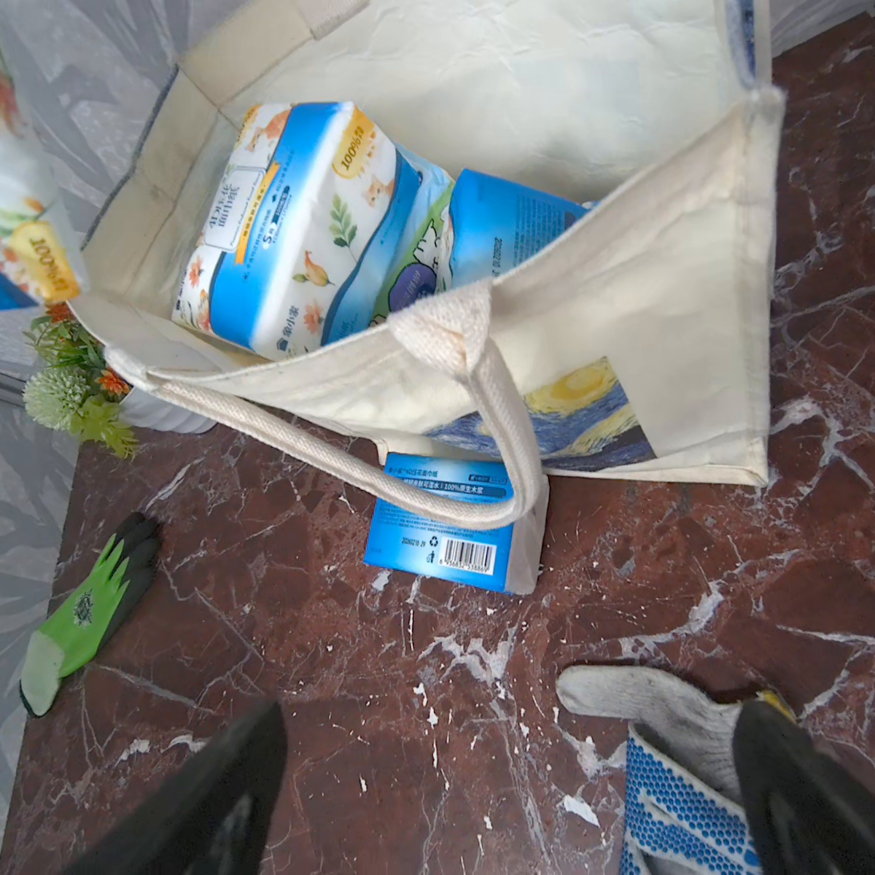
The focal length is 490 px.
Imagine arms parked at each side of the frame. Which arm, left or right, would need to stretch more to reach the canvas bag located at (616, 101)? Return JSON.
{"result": "left"}
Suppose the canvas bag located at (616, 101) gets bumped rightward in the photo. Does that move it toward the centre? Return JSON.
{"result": "no"}
